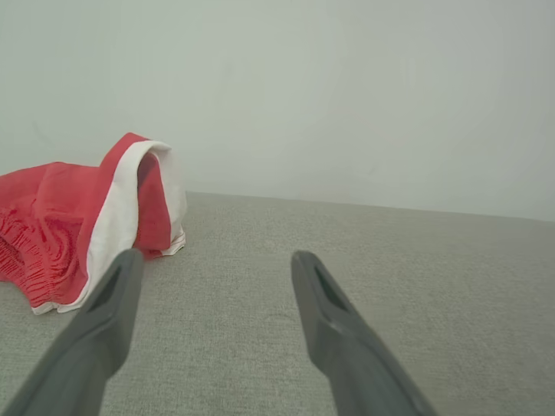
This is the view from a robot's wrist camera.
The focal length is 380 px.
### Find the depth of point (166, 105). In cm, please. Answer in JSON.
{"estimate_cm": 59.9}

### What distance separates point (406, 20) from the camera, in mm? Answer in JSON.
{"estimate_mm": 597}

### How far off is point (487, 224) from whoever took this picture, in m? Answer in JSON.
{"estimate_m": 0.497}

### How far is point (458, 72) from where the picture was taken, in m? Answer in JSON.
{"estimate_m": 0.638}

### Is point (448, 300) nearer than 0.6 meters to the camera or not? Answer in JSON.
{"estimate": true}

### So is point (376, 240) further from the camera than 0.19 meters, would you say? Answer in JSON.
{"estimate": true}

